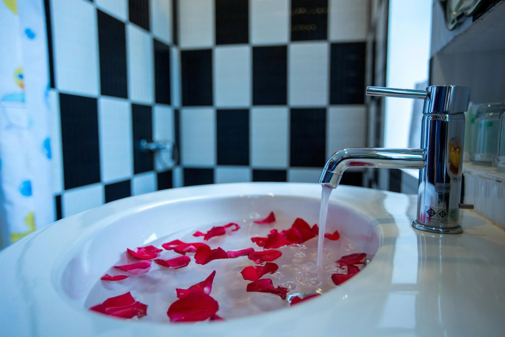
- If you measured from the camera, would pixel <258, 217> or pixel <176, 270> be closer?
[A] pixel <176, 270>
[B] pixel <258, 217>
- A
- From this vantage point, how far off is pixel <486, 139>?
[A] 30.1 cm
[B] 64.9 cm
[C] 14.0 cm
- B
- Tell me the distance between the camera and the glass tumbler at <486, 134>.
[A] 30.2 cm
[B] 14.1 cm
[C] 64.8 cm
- C
